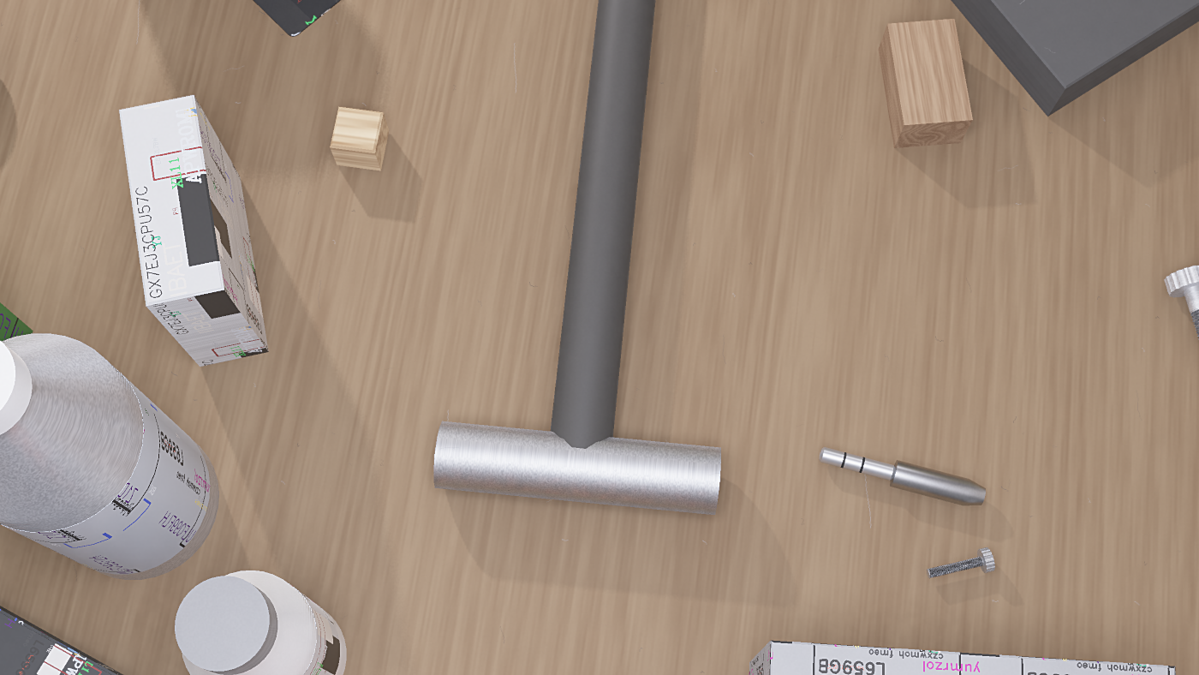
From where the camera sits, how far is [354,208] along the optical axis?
2.047ft

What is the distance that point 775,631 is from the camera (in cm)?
56.8

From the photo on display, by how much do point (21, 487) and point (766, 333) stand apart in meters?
0.30

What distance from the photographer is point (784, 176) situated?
0.63m

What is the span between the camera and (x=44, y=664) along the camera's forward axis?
1.797 feet

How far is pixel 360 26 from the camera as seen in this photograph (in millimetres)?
651

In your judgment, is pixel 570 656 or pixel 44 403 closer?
pixel 44 403

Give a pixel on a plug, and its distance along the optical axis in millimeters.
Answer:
(910, 477), 576 millimeters

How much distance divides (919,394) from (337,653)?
0.25 m

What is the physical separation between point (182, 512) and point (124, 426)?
0.08 meters

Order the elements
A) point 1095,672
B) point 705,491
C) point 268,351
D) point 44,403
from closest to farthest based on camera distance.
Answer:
point 44,403
point 1095,672
point 705,491
point 268,351

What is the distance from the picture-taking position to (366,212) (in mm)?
624

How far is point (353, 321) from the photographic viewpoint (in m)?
0.61

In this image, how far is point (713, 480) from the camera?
56.0 cm

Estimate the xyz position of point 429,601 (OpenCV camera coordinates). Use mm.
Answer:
(-67, 103, 572)

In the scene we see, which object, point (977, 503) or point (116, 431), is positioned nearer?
point (116, 431)

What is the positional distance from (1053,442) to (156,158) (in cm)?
36.9

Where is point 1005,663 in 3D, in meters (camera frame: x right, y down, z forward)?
(0.136, 0.109, 0.491)

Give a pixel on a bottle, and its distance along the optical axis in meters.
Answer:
(256,629), 0.464 meters
